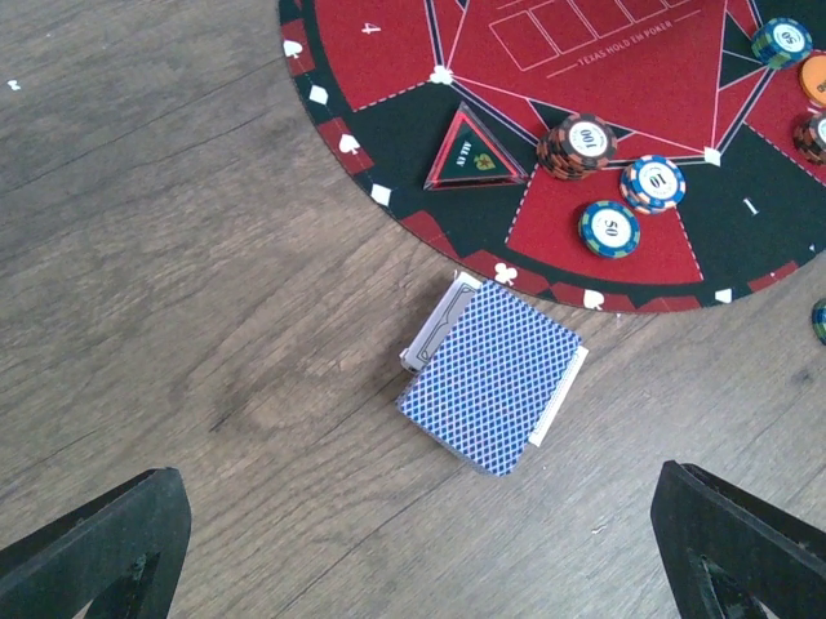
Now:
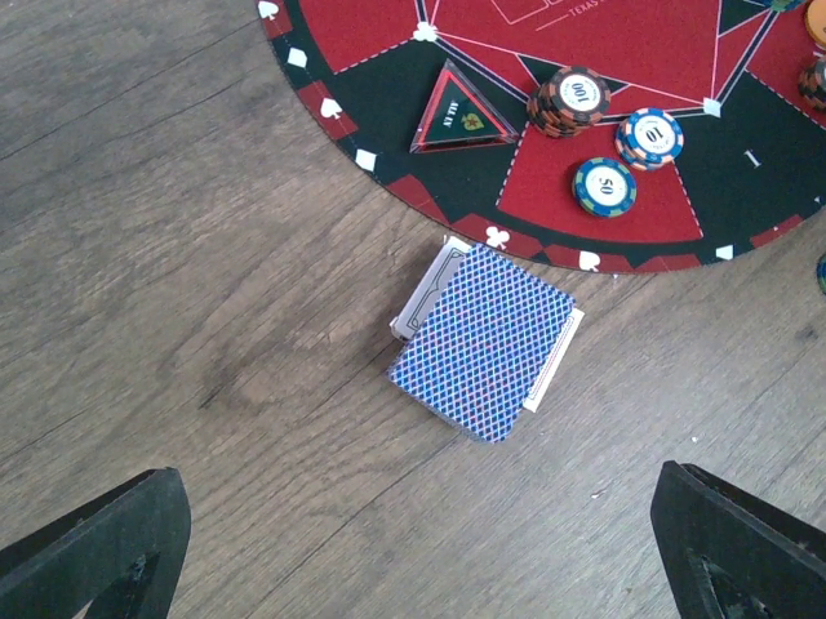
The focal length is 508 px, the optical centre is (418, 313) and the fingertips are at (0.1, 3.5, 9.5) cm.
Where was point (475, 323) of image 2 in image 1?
[484, 357]
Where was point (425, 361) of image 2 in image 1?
[434, 393]
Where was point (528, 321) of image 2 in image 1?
[535, 357]
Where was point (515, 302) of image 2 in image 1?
[523, 338]
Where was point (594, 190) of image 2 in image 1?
[599, 231]
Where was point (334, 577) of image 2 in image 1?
[336, 605]
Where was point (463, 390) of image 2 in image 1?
[470, 423]
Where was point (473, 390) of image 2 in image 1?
[480, 423]
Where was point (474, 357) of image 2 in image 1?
[482, 391]
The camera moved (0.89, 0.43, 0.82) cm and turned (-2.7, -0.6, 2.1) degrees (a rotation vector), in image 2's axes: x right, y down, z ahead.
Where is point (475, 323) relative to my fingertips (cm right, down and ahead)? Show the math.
Same point in image 1: (484, 357)
Lens distortion: small
Without the rotation = (484, 357) rotated by (2.7, 0.6, -2.1) degrees = (490, 330)
Parallax in x = 490 − 475 = 15 px
Pixels from centre = 490 − 418 = 72 px
Depth = (focal length × move right − pixels from centre × move ahead) ÷ parallax = (508 × 0.89 − 72 × 0.82) ÷ 15 = (452.12 − 59.04) ÷ 15 = 393.08 ÷ 15 = 26.2 cm
Right of the camera = (x − centre x) × depth ÷ focal length = (475 − 418) × 26.2 ÷ 508 = 2.9 cm
Down from the camera = (y − centre y) × depth ÷ focal length = (323 − 313) × 26.2 ÷ 508 = 0.5 cm
From the fingertips = (right, down, depth) − fingertips = (2.9, 0.5, 26.2) − (0.1, 3.5, 9.5) = (2.8, -3.0, 16.7) cm
If I closed now, would that point be between the fingertips? no
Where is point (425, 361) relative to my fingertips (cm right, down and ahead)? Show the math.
Same point in image 1: (434, 393)
Lens distortion: small
Without the rotation = (434, 393) rotated by (2.7, 0.6, -2.1) degrees = (442, 368)
Parallax in x = 442 − 425 = 17 px
Pixels from centre = 442 − 418 = 24 px
Depth = (focal length × move right − pixels from centre × move ahead) ÷ parallax = (508 × 0.89 − 24 × 0.82) ÷ 17 = (452.12 − 19.68) ÷ 17 = 432.44 ÷ 17 = 25.4 cm
Right of the camera = (x − centre x) × depth ÷ focal length = (425 − 418) × 25.4 ÷ 508 = 0.3 cm
Down from the camera = (y − centre y) × depth ÷ focal length = (361 − 313) × 25.4 ÷ 508 = 2.4 cm
From the fingertips = (right, down, depth) − fingertips = (0.3, 2.4, 25.4) − (0.1, 3.5, 9.5) = (0.2, -1.1, 15.9) cm
If I closed now, would that point be between the fingertips? no
